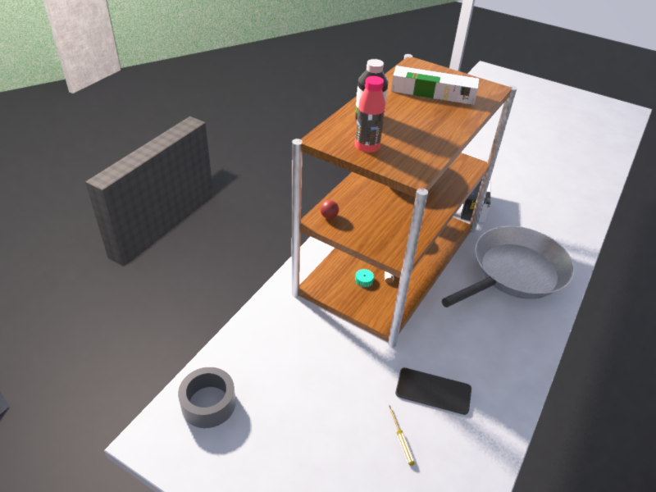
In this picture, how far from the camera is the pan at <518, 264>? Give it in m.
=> approximately 1.46 meters
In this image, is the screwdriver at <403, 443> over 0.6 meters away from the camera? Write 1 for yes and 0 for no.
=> 1
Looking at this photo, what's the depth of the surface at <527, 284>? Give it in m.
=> approximately 1.41 meters
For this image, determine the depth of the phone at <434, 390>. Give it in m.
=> approximately 1.16 meters
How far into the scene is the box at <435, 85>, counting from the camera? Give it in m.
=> approximately 1.19 meters
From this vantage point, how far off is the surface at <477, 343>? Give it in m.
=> approximately 1.27 meters
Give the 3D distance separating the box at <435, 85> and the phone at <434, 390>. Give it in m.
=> approximately 0.63 meters
